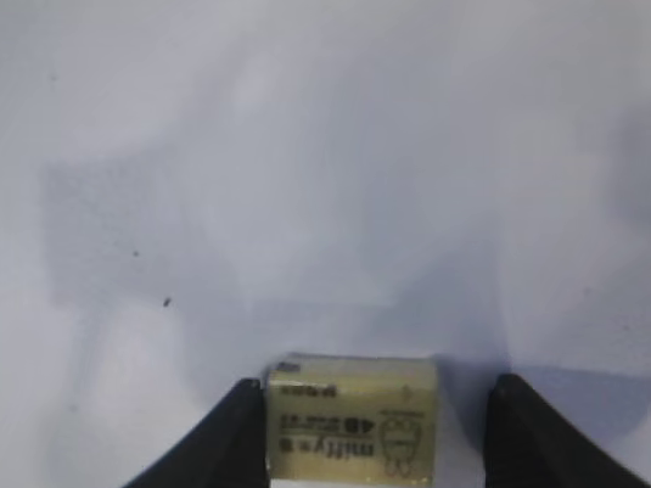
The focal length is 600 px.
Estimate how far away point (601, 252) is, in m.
0.114
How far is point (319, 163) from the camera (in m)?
0.114
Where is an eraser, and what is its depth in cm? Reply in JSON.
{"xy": [349, 436], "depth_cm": 11.3}
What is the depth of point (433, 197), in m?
0.114
